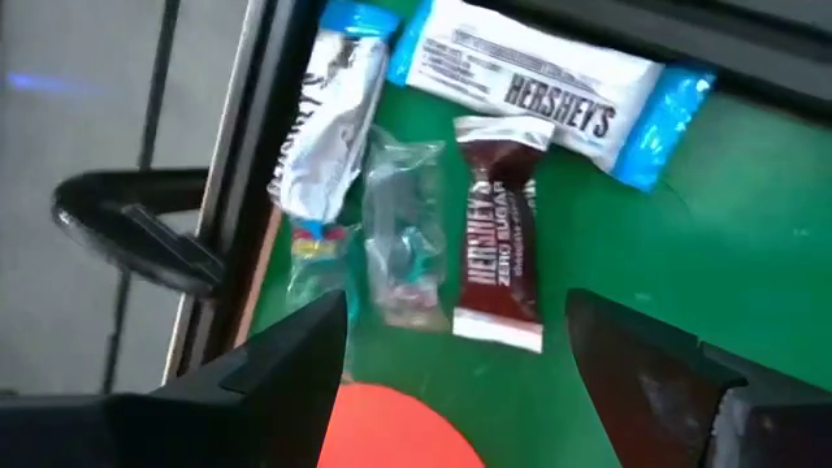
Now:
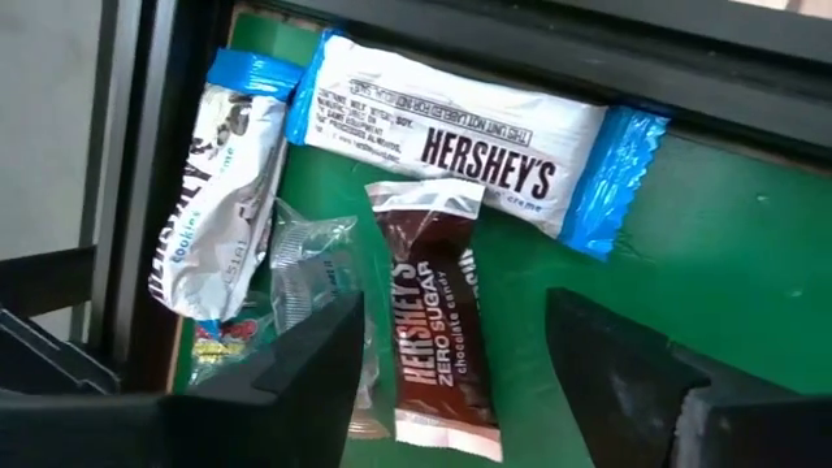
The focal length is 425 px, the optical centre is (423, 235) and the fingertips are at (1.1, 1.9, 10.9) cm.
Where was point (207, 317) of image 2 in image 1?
[313, 217]
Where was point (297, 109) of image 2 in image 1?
[400, 53]
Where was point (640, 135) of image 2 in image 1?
[690, 90]
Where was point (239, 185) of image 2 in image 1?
[344, 109]
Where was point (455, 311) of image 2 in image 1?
[519, 224]
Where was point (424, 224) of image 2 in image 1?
[501, 152]
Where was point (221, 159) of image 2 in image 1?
[331, 89]
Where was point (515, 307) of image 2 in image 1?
[566, 228]
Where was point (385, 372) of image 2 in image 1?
[451, 274]
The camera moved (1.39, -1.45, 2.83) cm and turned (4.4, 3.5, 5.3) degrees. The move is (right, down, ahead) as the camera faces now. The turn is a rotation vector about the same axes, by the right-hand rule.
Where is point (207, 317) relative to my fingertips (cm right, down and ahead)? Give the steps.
Match in image 1: (313, 217)
Lens distortion: small
With the camera's turn undone = (313, 217) rotated by (-4.4, -3.5, -5.3) degrees = (285, 261)
Disparity in x = 285 - 207 = 78 px
Pixels from centre = 285 - 423 = -138 px
Depth = (focal length × move right - pixels from centre × move ahead) / disparity = (425 × 1.39 - (-138) × 2.83) / 78 = (590.75 - (-390.54)) / 78 = 981.29 / 78 = 12.6 cm
Right of the camera = (x - centre x) × depth / focal length = (207 - 423) × 12.6 / 425 = -6.4 cm
Down from the camera = (y - centre y) × depth / focal length = (317 - 235) × 12.6 / 425 = 2.4 cm
Offset = (right, down, depth) - fingertips = (-6.4, 2.4, 12.6) - (1.1, 1.9, 10.9) = (-7.5, 0.5, 1.7) cm
If I closed now, would that point be between the fingertips? no
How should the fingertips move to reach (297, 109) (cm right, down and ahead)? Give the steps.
Match in image 1: (400, 53)
Lens distortion: small
With the camera's turn undone = (400, 53) rotated by (-4.4, -3.5, -5.3) degrees = (360, 93)
Disparity in x = 360 - 297 = 63 px
Pixels from centre = 360 - 423 = -63 px
Depth = (focal length × move right - pixels from centre × move ahead) / disparity = (425 × 1.39 - (-63) × 2.83) / 63 = (590.75 - (-178.29)) / 63 = 769.04 / 63 = 12.2 cm
Right of the camera = (x - centre x) × depth / focal length = (297 - 423) × 12.2 / 425 = -3.6 cm
Down from the camera = (y - centre y) × depth / focal length = (109 - 235) × 12.2 / 425 = -3.6 cm
Offset = (right, down, depth) - fingertips = (-3.6, -3.6, 12.2) - (1.1, 1.9, 10.9) = (-4.7, -5.5, 1.3) cm
If I closed now, would that point be between the fingertips? no
